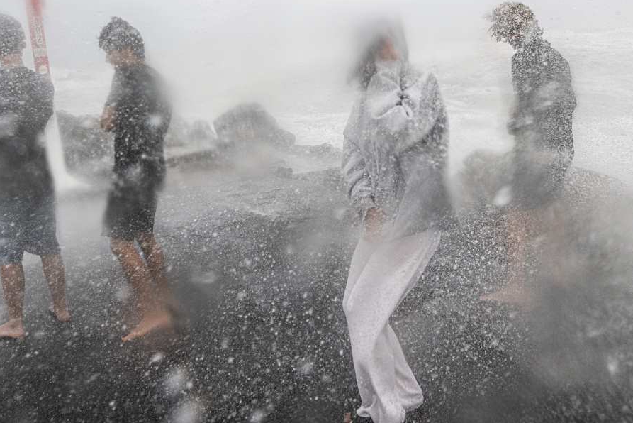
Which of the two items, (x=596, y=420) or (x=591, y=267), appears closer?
(x=596, y=420)

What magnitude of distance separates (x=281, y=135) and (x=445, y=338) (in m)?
4.11

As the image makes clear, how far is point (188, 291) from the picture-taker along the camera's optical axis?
320 centimetres

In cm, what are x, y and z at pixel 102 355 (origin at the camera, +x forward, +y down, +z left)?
(259, 75, 113)

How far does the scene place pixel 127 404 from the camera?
2248mm

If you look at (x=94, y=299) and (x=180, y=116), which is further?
(x=180, y=116)

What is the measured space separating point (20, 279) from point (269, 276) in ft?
4.84

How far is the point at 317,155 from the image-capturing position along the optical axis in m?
6.07

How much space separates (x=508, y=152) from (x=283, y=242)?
214 centimetres

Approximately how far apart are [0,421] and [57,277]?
2.79 ft

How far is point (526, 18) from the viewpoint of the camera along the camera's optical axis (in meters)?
2.95

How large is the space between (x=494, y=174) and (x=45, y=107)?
3623 mm

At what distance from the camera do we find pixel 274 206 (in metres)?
4.55

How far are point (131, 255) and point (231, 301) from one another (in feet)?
2.32

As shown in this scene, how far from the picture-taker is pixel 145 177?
260 centimetres

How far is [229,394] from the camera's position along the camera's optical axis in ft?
7.52

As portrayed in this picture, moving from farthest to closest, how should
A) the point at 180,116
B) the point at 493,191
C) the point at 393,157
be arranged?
the point at 180,116 > the point at 493,191 > the point at 393,157

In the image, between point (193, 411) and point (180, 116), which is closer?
point (193, 411)

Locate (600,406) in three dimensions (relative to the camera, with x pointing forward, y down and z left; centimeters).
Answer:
(211, 78, -114)

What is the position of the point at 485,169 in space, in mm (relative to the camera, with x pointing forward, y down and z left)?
(4579, -390, -1538)

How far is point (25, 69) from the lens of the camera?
8.16ft

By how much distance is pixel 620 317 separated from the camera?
2718 millimetres

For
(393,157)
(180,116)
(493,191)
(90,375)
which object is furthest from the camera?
(180,116)
